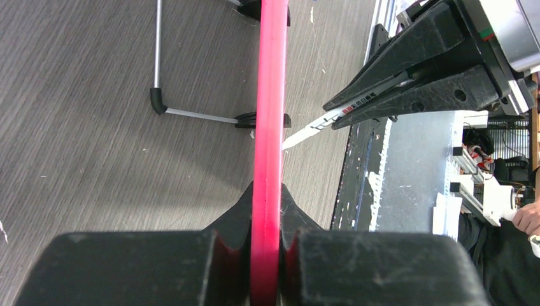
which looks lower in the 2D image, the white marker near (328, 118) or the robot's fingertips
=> the robot's fingertips
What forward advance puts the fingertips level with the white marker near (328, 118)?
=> roughly 9.1 centimeters
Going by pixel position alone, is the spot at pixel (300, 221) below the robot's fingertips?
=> yes
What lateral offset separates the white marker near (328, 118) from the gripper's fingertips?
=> 5.3 centimeters to the right
